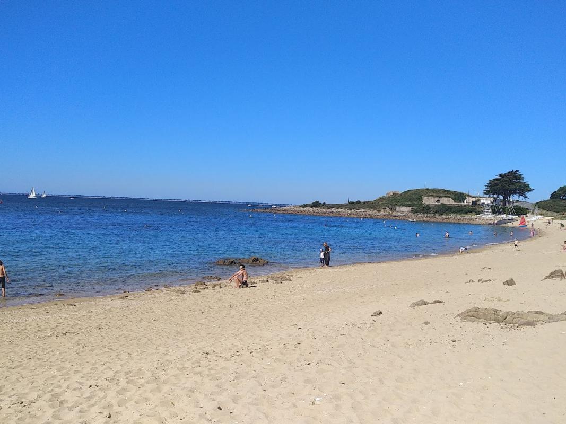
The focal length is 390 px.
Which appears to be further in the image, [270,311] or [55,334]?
[270,311]

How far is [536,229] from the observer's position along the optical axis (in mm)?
63499

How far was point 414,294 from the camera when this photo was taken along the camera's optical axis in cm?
1395

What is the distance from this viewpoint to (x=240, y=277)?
17.6 metres

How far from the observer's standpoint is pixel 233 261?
84.5 feet

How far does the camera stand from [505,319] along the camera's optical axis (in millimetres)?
9279

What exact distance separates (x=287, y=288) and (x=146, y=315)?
646 centimetres

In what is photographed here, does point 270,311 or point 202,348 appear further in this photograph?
point 270,311

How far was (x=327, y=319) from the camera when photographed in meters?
10.8

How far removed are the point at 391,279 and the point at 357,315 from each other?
826 cm

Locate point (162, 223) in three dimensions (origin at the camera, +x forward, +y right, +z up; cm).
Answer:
(6456, -1991, -191)

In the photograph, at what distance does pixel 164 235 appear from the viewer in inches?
1694

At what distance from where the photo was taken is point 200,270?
23.2m

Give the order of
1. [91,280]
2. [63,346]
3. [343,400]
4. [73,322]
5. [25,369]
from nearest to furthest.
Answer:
[343,400] → [25,369] → [63,346] → [73,322] → [91,280]

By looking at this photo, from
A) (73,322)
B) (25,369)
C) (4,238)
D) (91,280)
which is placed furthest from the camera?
(4,238)

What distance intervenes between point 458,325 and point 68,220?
63.8m

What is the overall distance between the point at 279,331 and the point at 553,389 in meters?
5.63

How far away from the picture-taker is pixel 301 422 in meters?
5.26

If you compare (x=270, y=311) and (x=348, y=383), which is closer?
(x=348, y=383)

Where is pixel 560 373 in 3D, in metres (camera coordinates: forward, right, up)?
(6.33, 4.51, -2.63)

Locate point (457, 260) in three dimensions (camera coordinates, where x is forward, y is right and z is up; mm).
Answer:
(26599, 11890, -3319)

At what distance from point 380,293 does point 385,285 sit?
204 cm

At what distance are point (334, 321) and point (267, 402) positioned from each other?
16.0 ft
